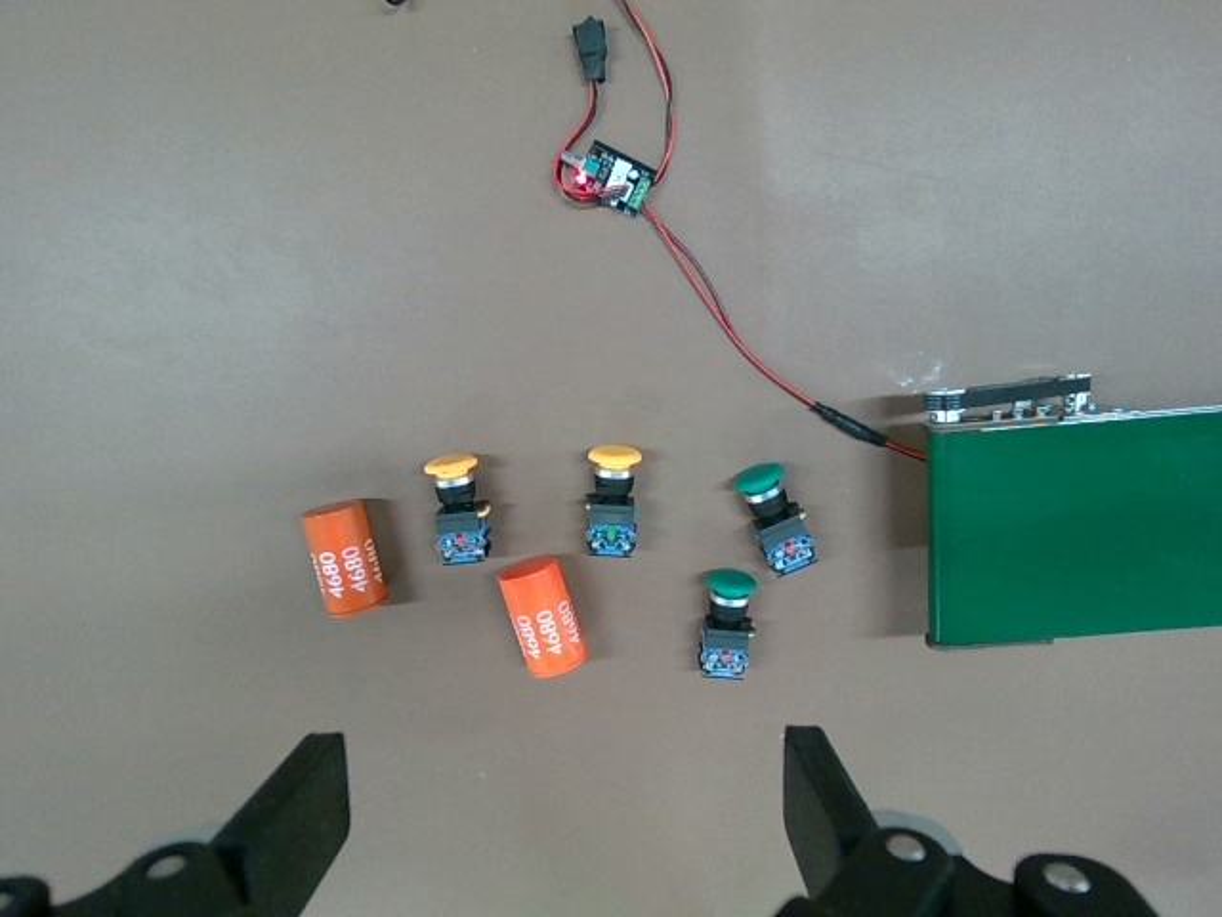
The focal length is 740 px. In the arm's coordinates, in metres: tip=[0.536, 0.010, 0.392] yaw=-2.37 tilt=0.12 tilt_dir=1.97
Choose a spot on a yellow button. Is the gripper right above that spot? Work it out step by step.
Yellow button: pixel (608, 457)
Where the gripper would land: (626, 441)
Gap right in the image ≈ -0.013 m
Gap up in the image ≈ -0.007 m
Image right, in the arm's axes = (cos(yaw), sin(yaw)) = (cos(-2.37), sin(-2.37)) = (-0.717, -0.697)
Image up, in the arm's axes = (-sin(yaw), cos(yaw)) = (0.697, -0.717)
Move = gap right * image right + gap up * image up = -0.013 * (-0.717, -0.697) + (-0.007) * (0.697, -0.717) = (0.004, 0.014) m
New position = tip + move = (0.536, 0.010) + (0.004, 0.014) = (0.540, 0.024) m
Length of the move = sqrt(0.004^2 + 0.014^2) = 0.015 m
Lined up (within 0.02 m)? 0.015 < 0.02, so yes
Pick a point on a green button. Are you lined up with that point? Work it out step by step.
Green button: pixel (753, 482)
Where the gripper would land: (626, 441)
Gap right in the image ≈ 0.092 m
Gap up in the image ≈ -0.028 m
Image right, in the arm's axes = (cos(yaw), sin(yaw)) = (cos(-2.37), sin(-2.37)) = (-0.717, -0.697)
Image up, in the arm's axes = (-sin(yaw), cos(yaw)) = (0.697, -0.717)
Move = gap right * image right + gap up * image up = 0.092 * (-0.717, -0.697) + (-0.028) * (0.697, -0.717) = (-0.085, -0.044) m
New position = tip + move = (0.536, 0.010) + (-0.085, -0.044) = (0.451, -0.034) m
Length of the move = sqrt((-0.085)^2 + (-0.044)^2) = 0.096 m
Lined up (within 0.02 m)? 0.096 >= 0.02, so no
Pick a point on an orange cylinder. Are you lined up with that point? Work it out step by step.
Orange cylinder: pixel (346, 564)
Where the gripper would land: (626, 441)
Gap right in the image ≈ -0.207 m
Gap up in the image ≈ -0.081 m
Image right, in the arm's axes = (cos(yaw), sin(yaw)) = (cos(-2.37), sin(-2.37)) = (-0.717, -0.697)
Image up, in the arm's axes = (-sin(yaw), cos(yaw)) = (0.697, -0.717)
Move = gap right * image right + gap up * image up = -0.207 * (-0.717, -0.697) + (-0.081) * (0.697, -0.717) = (0.092, 0.202) m
New position = tip + move = (0.536, 0.010) + (0.092, 0.202) = (0.628, 0.212) m
Length of the move = sqrt(0.092^2 + 0.202^2) = 0.222 m
Lined up (within 0.02 m)? 0.222 >= 0.02, so no
